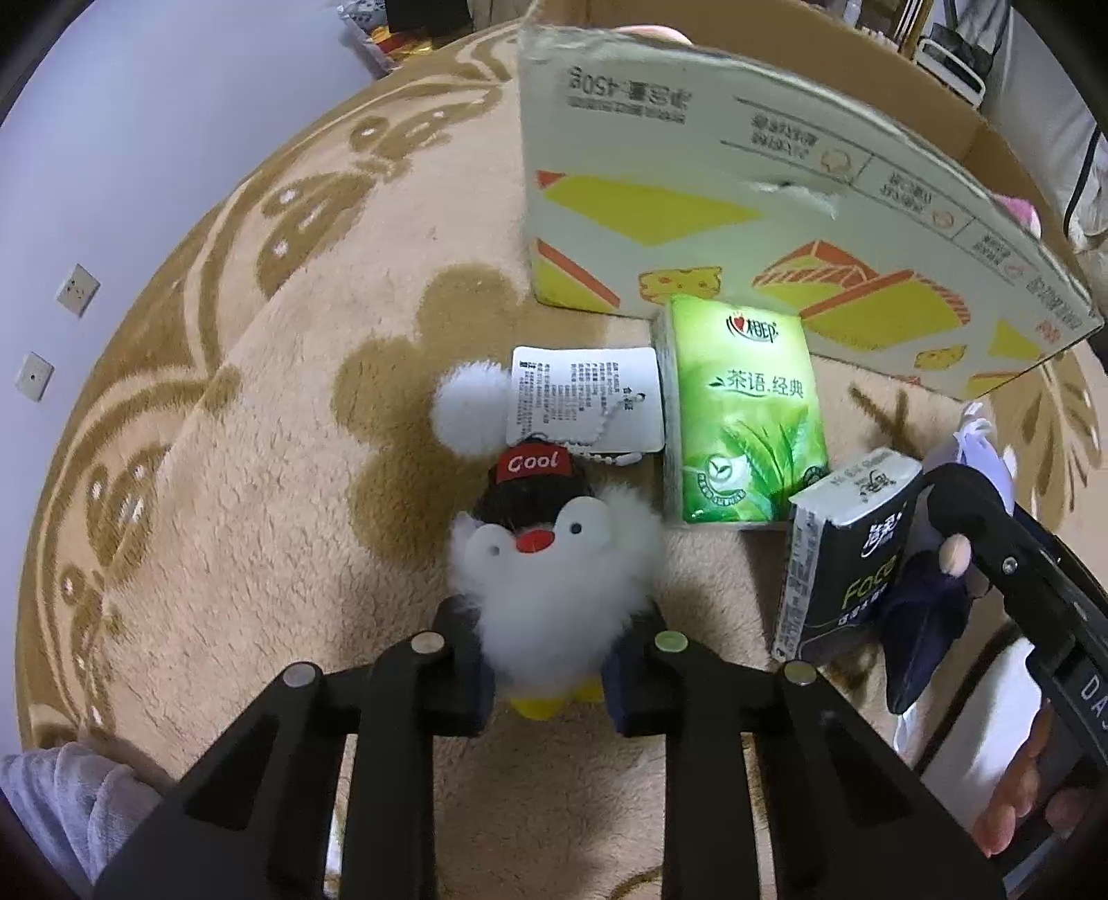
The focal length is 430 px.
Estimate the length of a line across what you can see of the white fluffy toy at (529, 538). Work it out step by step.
Physical size ≈ 5.4 cm
Edges: (449, 548), (661, 522)
Size in the image = √((661 − 449)² + (548 − 522)²) = 214 px
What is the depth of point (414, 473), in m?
0.134
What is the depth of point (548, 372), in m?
0.146
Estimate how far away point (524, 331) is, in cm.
15.2
